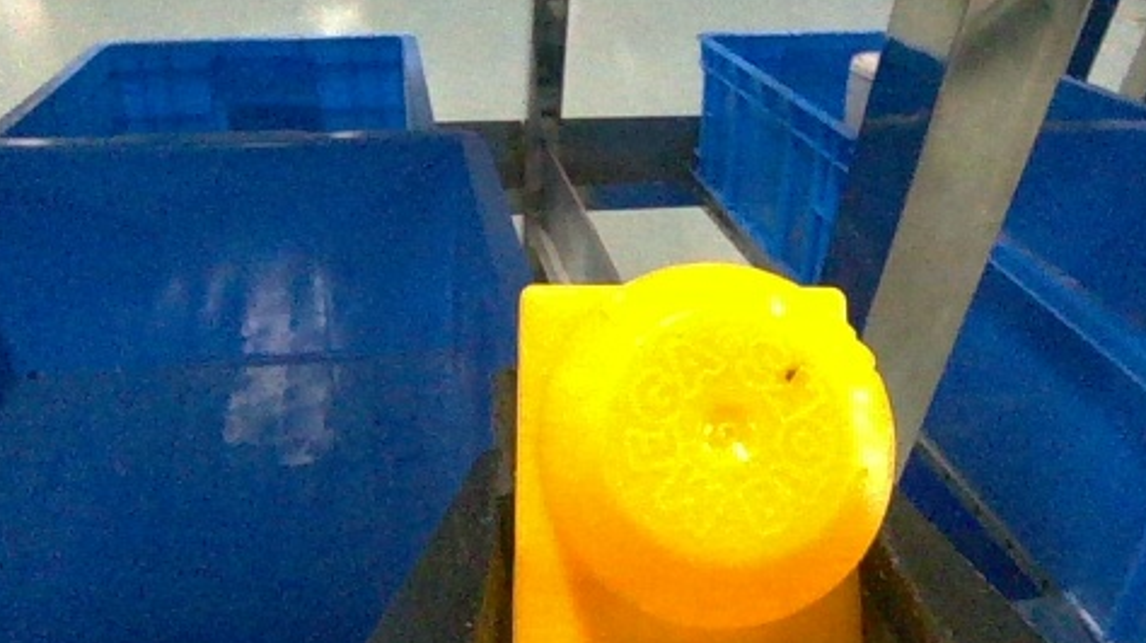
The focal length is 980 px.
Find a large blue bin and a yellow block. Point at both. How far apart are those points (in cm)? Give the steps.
Large blue bin: at (342, 80), depth ≈ 107.2 cm
Yellow block: at (707, 416), depth ≈ 7.1 cm
Gap across the image ≈ 35.0 cm
Depth gap = 107.2 - 7.1 = 100.1 cm
Distance = √(gap across the image² + depth gap²) = √(35.0² + 100.1²) = 106.0 cm
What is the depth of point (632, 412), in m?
0.07
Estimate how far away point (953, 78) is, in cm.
27.7
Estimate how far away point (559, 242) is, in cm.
97.6
